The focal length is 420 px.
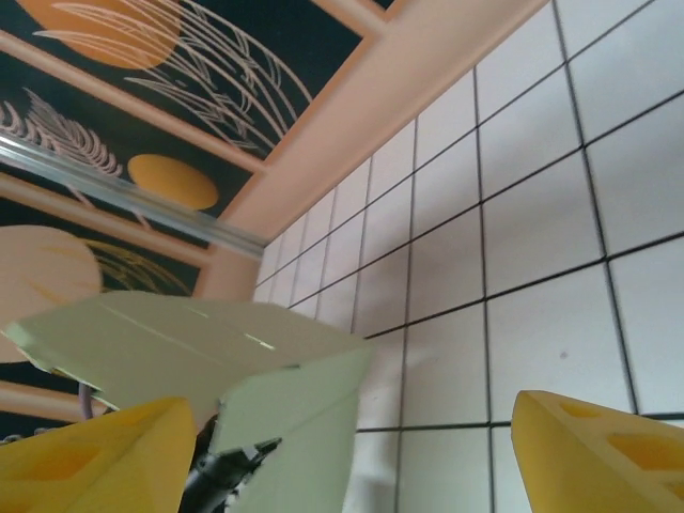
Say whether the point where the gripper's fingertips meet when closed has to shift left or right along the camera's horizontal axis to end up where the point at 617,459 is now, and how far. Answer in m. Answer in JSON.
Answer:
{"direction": "right", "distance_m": 0.039}

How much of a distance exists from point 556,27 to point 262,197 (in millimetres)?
589

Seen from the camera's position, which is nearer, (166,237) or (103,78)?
(103,78)

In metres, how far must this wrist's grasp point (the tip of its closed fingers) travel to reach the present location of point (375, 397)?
0.354

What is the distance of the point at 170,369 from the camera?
0.552 ft

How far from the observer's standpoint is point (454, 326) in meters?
0.373

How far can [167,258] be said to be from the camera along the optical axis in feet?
2.952

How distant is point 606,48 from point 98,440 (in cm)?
42.3

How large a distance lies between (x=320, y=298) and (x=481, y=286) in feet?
0.994

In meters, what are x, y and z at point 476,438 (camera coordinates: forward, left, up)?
(0.313, -0.100, -0.132)

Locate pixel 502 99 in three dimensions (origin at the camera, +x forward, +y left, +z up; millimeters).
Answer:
(428, -164, 164)

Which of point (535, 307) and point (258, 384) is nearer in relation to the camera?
point (258, 384)

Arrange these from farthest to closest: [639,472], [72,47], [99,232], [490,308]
[99,232] → [72,47] → [490,308] → [639,472]

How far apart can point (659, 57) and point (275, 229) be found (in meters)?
0.757

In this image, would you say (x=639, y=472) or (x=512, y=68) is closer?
(x=639, y=472)

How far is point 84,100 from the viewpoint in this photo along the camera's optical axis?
682mm

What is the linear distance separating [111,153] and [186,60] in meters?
0.308

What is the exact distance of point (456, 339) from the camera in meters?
0.365

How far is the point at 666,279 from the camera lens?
0.243 metres

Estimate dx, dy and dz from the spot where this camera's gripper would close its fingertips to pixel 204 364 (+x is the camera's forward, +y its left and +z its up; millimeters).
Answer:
(80, 58, -8)

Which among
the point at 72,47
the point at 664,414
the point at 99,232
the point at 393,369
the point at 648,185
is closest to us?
the point at 664,414

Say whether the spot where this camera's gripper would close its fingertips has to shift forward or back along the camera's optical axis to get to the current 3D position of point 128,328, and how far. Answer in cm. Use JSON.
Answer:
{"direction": "forward", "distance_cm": 9.7}

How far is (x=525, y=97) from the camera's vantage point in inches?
15.79

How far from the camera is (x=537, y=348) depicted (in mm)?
297

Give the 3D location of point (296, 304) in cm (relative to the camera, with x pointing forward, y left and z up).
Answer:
(69.2, 7.4, -7.0)

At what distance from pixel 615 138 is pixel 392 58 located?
319mm

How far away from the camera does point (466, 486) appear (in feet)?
0.997
